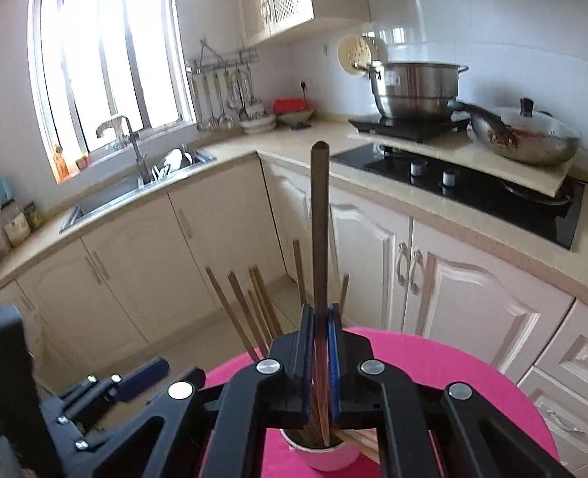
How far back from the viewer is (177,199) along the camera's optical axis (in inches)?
43.06

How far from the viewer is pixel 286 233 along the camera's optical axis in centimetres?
133.7

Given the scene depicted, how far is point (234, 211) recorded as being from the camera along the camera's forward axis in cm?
126.2

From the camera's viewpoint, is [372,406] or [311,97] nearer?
[372,406]

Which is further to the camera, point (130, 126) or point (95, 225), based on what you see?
point (130, 126)

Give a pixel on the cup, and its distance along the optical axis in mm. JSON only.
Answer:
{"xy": [325, 456], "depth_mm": 204}

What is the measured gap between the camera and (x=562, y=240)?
0.35 metres

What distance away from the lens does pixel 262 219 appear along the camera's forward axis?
1365mm

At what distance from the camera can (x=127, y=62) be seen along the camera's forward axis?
122.7 cm

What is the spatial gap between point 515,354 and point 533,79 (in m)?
0.84

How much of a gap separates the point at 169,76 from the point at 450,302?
72.12 inches

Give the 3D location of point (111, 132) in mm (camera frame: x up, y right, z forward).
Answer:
(636, -1125, 1363)

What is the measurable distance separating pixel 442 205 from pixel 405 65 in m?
0.41

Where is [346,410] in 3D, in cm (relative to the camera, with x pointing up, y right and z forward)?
(-4.6, 1.3, 6.5)

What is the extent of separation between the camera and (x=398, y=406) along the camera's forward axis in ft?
0.19

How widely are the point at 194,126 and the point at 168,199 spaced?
0.68 metres

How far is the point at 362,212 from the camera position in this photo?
0.77 meters

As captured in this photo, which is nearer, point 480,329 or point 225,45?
point 480,329
